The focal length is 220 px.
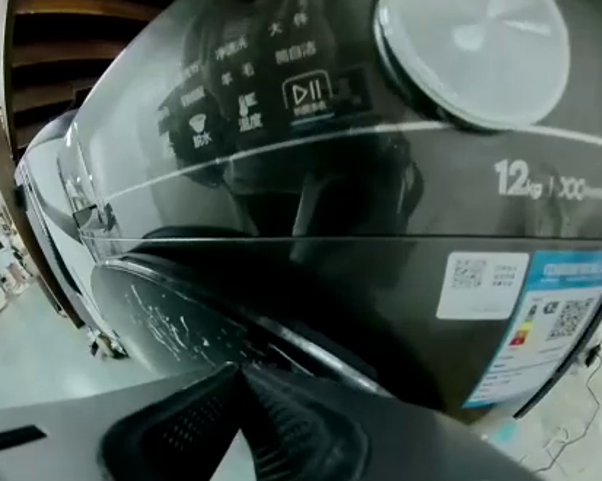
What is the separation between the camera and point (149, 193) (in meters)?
0.124

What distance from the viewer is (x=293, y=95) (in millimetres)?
77

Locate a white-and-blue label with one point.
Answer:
(537, 312)

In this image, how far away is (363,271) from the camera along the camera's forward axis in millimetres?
100

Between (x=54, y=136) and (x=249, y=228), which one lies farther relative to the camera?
(x=54, y=136)

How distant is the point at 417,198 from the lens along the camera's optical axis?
0.266 feet

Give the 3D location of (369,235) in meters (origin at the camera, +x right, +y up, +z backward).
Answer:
(0.028, 0.002, -0.093)

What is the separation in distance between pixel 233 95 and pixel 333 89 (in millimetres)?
41

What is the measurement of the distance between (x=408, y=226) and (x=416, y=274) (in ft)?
0.072

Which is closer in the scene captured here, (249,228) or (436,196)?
(436,196)

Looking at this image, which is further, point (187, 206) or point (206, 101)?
point (187, 206)

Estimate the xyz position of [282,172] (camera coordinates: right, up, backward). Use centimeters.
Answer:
(-0.7, 2.9, -9.2)

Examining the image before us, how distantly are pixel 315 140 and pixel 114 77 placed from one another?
0.460ft

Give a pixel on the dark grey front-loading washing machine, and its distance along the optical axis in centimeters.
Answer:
(362, 150), 8.0 centimeters

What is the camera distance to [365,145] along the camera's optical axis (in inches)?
3.10

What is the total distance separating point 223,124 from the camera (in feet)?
0.294

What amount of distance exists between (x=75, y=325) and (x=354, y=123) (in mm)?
1919

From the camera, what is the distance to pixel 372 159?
0.263 feet

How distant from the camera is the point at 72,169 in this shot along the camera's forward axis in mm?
165
